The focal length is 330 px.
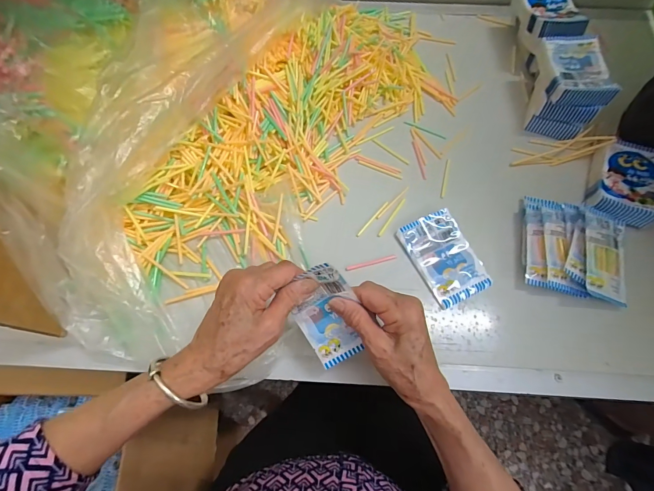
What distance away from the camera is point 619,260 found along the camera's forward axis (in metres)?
0.38

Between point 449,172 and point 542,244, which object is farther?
point 449,172

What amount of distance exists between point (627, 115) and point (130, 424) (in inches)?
26.24

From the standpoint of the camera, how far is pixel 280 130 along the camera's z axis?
0.44 m

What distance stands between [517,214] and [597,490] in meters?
0.91

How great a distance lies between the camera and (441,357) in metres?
0.36

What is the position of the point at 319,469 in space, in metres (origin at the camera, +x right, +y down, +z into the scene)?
(-0.008, 0.240, 0.358)

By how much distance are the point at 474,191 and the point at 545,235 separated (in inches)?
3.89

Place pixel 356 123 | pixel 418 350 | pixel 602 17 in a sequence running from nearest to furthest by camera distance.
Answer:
pixel 418 350, pixel 356 123, pixel 602 17

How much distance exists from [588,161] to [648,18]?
13.59 inches

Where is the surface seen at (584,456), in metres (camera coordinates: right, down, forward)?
(0.679, 0.554, 0.877)

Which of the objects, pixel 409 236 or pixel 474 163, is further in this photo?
pixel 474 163

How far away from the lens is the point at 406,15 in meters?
0.57

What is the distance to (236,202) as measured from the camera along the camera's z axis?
0.42m

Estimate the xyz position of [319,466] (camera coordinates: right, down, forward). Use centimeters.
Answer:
(-0.8, 24.0, 36.3)

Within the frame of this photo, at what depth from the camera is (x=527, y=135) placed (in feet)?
1.55

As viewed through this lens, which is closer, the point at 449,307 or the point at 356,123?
the point at 449,307

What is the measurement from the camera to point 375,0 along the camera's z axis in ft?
1.89

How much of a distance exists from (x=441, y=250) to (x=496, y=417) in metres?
0.76

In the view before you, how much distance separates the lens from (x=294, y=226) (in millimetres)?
396

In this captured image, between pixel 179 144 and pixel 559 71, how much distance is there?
49.5 centimetres

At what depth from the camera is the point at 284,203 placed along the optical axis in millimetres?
407

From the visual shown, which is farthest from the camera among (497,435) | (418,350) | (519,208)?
(497,435)
